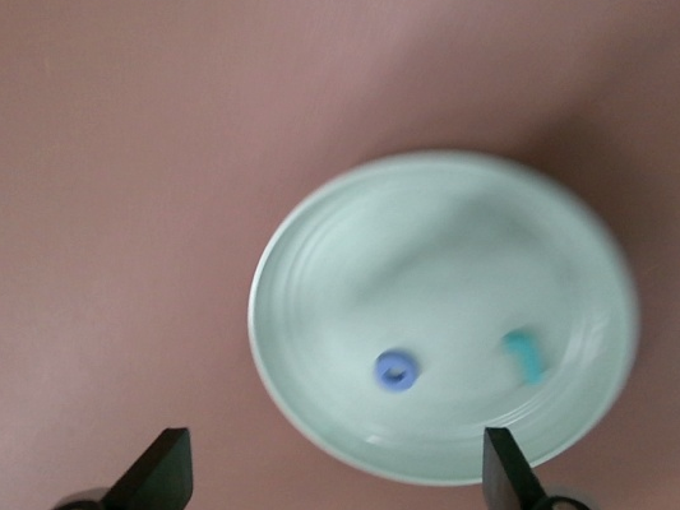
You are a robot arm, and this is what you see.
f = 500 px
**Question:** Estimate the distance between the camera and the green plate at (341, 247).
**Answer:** In this image, the depth of the green plate at (341, 247) is roughly 0.266m.

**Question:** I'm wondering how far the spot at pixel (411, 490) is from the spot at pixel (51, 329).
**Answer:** The straight-line distance between the spot at pixel (51, 329) and the spot at pixel (411, 490) is 0.260m.

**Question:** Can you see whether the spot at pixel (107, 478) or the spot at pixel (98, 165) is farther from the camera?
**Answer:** Of the pair the spot at pixel (107, 478) and the spot at pixel (98, 165), the one farther out is the spot at pixel (107, 478).

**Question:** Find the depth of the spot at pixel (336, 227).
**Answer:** The camera is separated from the spot at pixel (336, 227) by 0.259m.

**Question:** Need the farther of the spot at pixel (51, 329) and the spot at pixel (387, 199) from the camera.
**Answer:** Checking the spot at pixel (51, 329) against the spot at pixel (387, 199), the farther from the camera turns out to be the spot at pixel (51, 329).

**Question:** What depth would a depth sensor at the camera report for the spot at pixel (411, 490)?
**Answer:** The camera sees the spot at pixel (411, 490) at a depth of 0.330m.

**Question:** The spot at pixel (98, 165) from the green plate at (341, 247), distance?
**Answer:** The distance from the spot at pixel (98, 165) to the green plate at (341, 247) is 0.143m.

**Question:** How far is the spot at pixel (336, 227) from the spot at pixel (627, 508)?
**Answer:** Taking depth into account, the spot at pixel (336, 227) and the spot at pixel (627, 508) are 0.260m apart.

